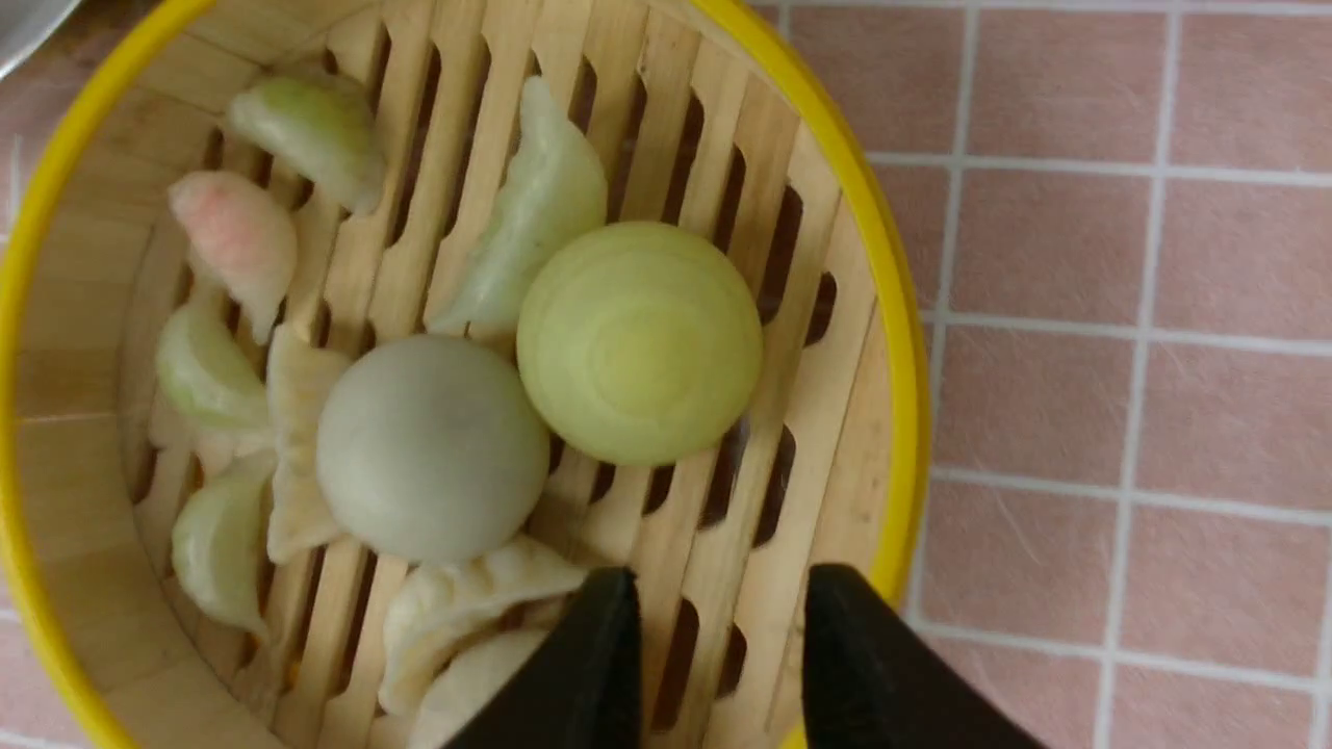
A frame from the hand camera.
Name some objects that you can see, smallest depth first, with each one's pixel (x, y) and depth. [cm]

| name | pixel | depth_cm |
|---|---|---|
| white round bun | [431, 448] | 20.6 |
| white dumpling | [437, 611] | 22.2 |
| bamboo steamer basket | [699, 119] | 23.9 |
| pink dumpling | [241, 237] | 24.3 |
| white dumpling | [301, 378] | 24.5 |

